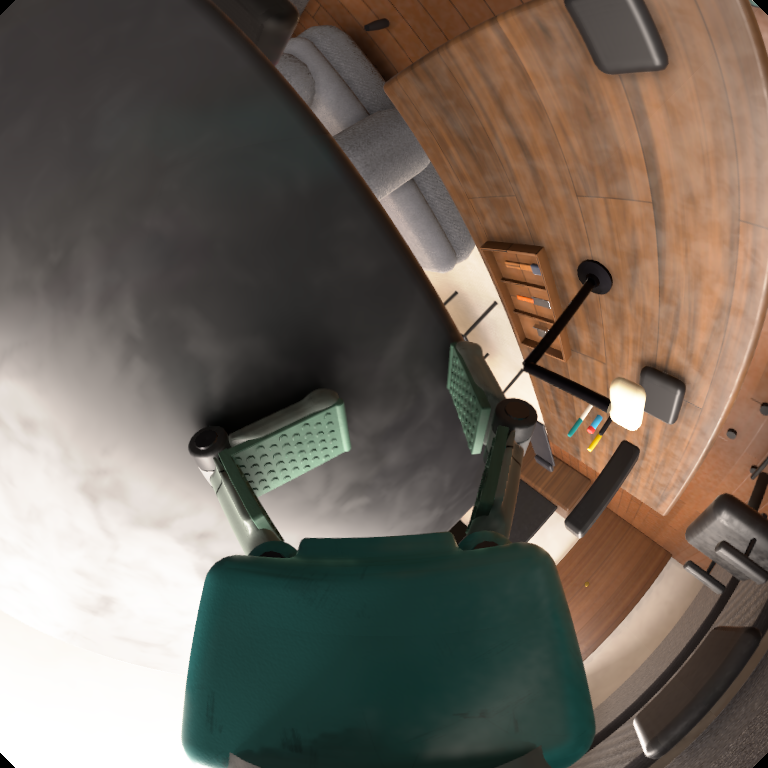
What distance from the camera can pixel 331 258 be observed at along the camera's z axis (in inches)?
3.99

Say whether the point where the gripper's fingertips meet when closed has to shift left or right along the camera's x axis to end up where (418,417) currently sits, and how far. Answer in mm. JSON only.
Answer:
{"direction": "right", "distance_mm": 20}

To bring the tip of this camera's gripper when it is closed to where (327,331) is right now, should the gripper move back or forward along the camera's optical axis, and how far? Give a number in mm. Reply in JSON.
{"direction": "back", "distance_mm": 25}

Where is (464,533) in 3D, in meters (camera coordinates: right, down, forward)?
(1.276, 2.369, 4.604)

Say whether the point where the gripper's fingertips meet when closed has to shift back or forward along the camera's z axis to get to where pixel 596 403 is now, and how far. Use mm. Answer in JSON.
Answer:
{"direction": "forward", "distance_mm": 239}

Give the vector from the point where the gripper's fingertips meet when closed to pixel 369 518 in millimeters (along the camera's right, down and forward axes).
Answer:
(-4, 73, 25)

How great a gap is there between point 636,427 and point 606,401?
0.063 meters

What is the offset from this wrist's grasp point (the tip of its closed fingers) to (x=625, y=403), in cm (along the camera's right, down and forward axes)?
(31.2, 2.6, 19.3)

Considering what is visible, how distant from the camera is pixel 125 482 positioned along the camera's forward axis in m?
0.091

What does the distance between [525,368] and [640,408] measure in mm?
202

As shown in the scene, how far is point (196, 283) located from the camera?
0.273ft

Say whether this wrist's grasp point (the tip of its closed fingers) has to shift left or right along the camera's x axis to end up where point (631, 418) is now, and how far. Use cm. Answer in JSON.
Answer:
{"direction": "right", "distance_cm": 33.4}

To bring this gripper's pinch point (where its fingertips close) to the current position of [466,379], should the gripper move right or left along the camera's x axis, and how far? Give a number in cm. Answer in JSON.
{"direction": "right", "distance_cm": 3.5}

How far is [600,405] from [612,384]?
0.040 meters

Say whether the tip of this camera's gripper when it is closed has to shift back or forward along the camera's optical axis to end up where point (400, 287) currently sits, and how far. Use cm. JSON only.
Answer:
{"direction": "back", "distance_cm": 1.8}

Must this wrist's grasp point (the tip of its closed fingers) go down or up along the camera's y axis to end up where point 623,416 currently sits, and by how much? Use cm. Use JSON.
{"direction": "down", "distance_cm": 4.5}

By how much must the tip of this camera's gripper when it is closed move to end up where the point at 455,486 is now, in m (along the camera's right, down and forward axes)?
(0.048, 0.064, 0.052)

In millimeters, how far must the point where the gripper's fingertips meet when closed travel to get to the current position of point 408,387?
15

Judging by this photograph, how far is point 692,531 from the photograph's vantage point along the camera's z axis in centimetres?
94.5

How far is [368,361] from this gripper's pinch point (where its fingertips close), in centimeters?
1.4
